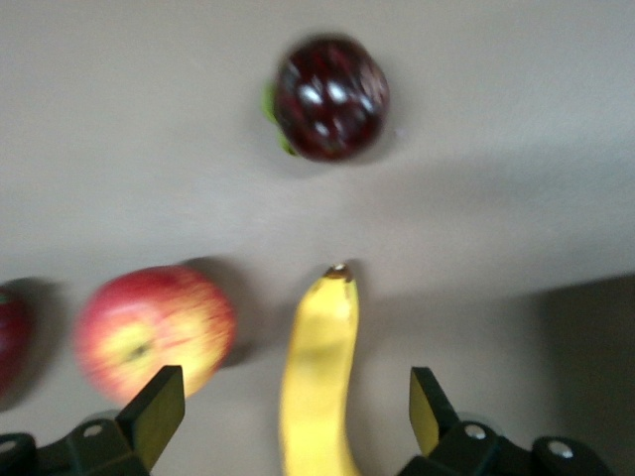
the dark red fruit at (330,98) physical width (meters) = 0.055
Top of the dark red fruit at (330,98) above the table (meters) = 0.053
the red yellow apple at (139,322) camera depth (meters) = 0.183
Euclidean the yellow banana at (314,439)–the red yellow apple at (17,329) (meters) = 0.189
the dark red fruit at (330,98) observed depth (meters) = 0.173
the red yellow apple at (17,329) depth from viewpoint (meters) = 0.230
